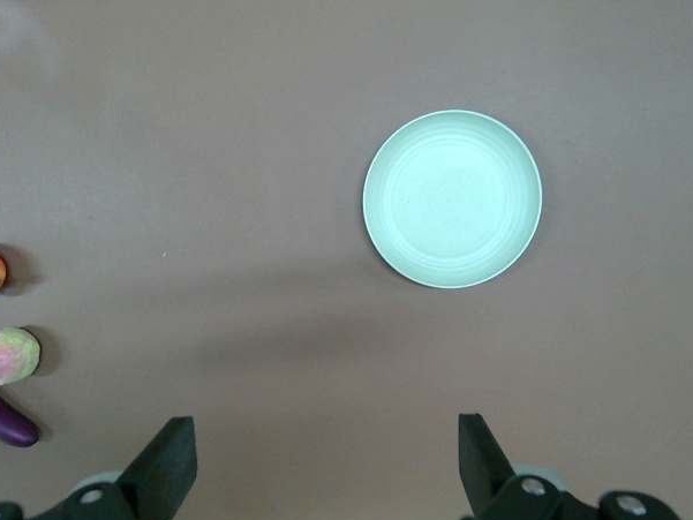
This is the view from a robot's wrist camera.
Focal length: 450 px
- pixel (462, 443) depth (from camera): 143 mm
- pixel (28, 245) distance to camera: 654 mm
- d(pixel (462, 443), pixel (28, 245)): 720 mm
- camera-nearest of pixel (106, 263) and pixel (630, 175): pixel (630, 175)
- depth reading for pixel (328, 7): 573 mm
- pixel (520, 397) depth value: 612 mm
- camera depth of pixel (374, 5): 567 mm
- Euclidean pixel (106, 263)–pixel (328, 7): 467 mm
